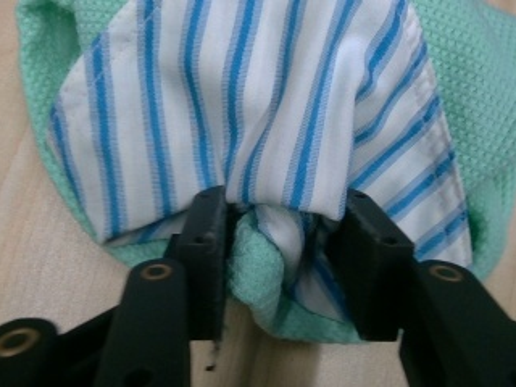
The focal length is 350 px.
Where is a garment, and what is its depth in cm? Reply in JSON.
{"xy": [268, 279], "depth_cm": 8.4}
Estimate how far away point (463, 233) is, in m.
0.093
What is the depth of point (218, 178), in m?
0.093
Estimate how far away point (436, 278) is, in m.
0.065
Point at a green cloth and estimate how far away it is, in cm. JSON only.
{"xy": [499, 58], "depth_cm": 9.2}
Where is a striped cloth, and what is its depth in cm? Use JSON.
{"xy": [262, 97], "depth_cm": 8.9}
